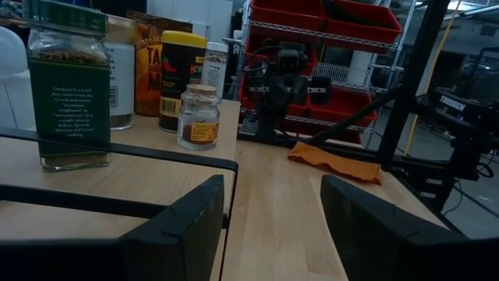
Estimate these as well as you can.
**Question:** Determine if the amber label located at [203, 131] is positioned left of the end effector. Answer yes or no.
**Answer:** Yes.

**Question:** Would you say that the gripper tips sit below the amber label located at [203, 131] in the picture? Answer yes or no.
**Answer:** Yes.

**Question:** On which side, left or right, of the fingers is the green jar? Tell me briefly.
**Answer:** From what I can see, left.

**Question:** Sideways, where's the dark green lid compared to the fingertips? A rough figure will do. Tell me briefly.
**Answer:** 13 centimetres to the left.

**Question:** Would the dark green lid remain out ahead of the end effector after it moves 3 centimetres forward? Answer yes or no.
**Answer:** Yes.

